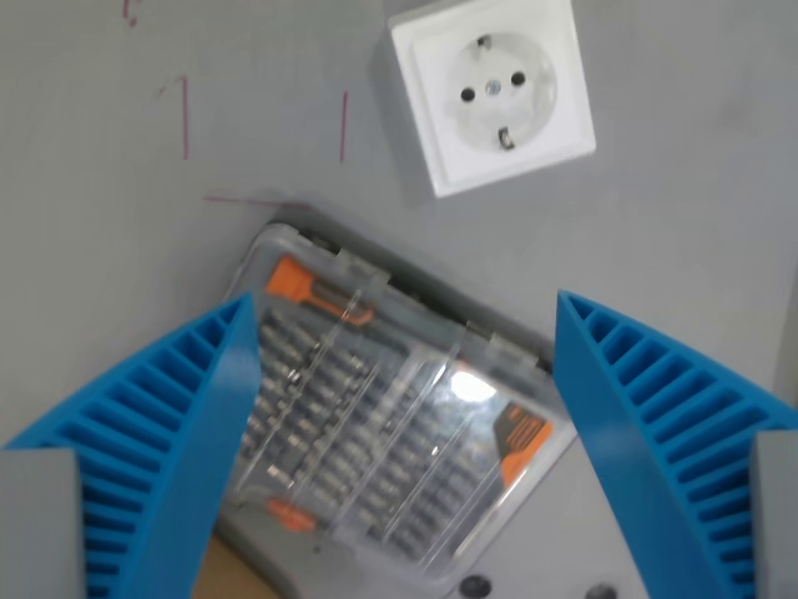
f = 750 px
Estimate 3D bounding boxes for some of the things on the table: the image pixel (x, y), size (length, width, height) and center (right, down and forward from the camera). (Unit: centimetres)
clear plastic screwdriver kit: [383, 424], [16.6, 13.4, 2.6], [-1.5, 5.6, 35.9] cm

